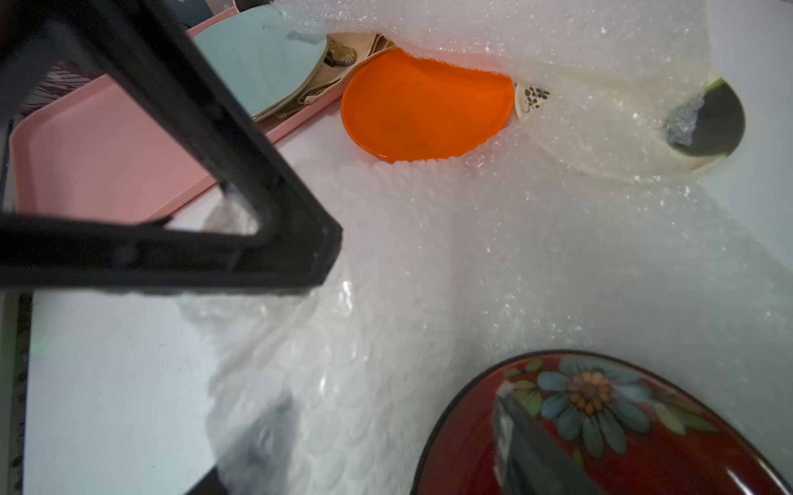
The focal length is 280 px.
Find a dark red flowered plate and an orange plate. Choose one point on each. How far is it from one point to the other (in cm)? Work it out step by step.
Dark red flowered plate: at (648, 442), depth ≈ 12.2 cm
Orange plate: at (422, 109), depth ≈ 25.4 cm
Difference across the image ≈ 21.5 cm
Depth difference = 25.4 − 12.2 = 13.2 cm
Distance = √(difference across the image² + depth difference²) = √(21.5² + 13.2²) = 25.2 cm
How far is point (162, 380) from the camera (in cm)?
18.5
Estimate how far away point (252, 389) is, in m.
0.172
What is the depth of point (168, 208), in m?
0.243
